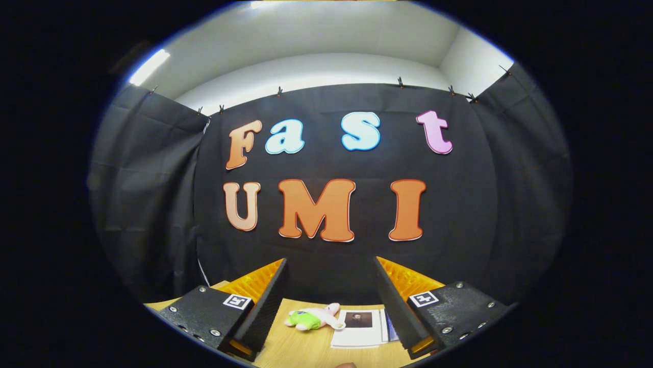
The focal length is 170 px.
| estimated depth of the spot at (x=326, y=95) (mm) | 905 |
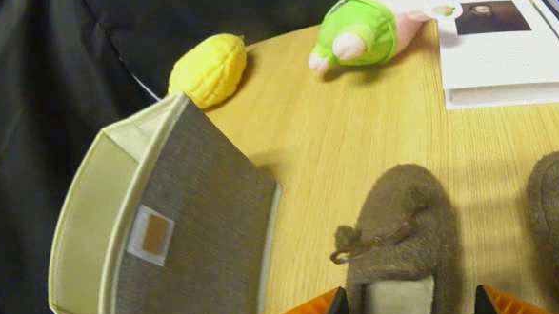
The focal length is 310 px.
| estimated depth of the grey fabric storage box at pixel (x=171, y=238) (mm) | 227 |
